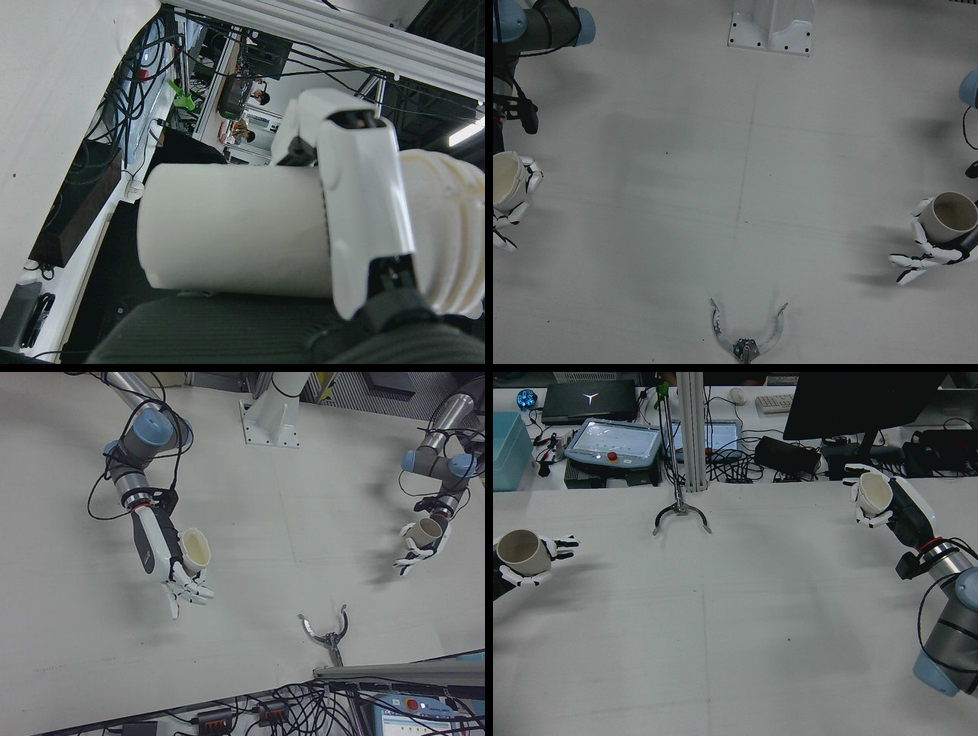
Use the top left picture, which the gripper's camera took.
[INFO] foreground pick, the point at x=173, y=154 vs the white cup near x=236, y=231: The white cup near x=236, y=231.
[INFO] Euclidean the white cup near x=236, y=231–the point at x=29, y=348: 750 millimeters.
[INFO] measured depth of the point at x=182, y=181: 117 millimeters.
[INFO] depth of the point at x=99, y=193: 615 millimeters.
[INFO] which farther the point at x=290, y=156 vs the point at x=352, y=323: The point at x=290, y=156.
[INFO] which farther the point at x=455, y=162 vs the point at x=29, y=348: The point at x=29, y=348.
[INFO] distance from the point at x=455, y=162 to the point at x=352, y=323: 62 millimeters.
